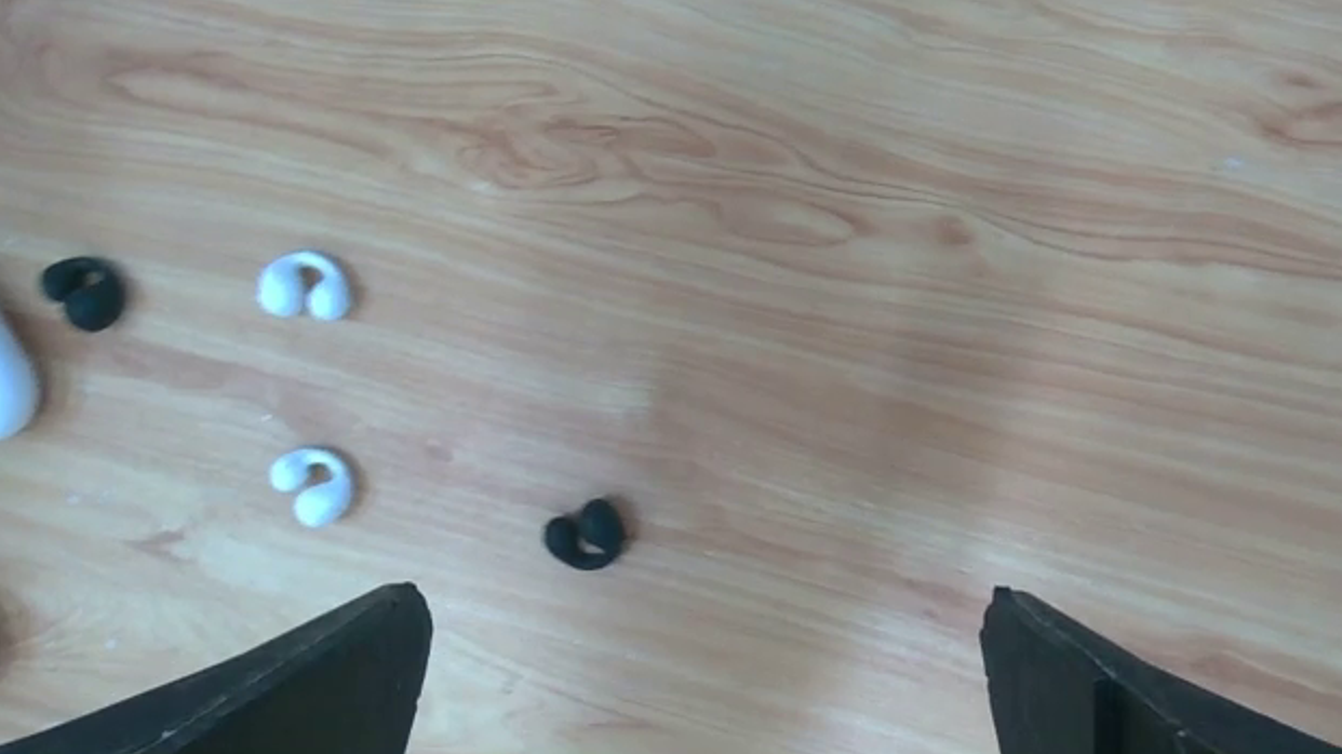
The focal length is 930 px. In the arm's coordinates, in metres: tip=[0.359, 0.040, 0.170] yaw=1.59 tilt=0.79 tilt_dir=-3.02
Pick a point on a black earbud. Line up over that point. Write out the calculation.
Black earbud: at (595, 528)
Where the gripper would land: (764, 510)
Error right in the image ≈ -0.055 m
Error up in the image ≈ -0.005 m
Image right, in the arm's axes = (cos(yaw), sin(yaw)) = (cos(1.59), sin(1.59)) = (-0.019, 1.000)
Image up, in the arm's axes = (-sin(yaw), cos(yaw)) = (-1.000, -0.019)
Move = error right · image right + error up · image up = -0.055 · (-0.019, 1.000) + (-0.005) · (-1.000, -0.019) = (0.006, -0.055) m
Target = tip + move = (0.359, 0.040) + (0.006, -0.055) = (0.365, -0.015) m
Length of the move = √(0.006² + (-0.055)²) = 0.055 m
Already lined up (within 0.02 m)? 0.055 ≥ 0.02, so no
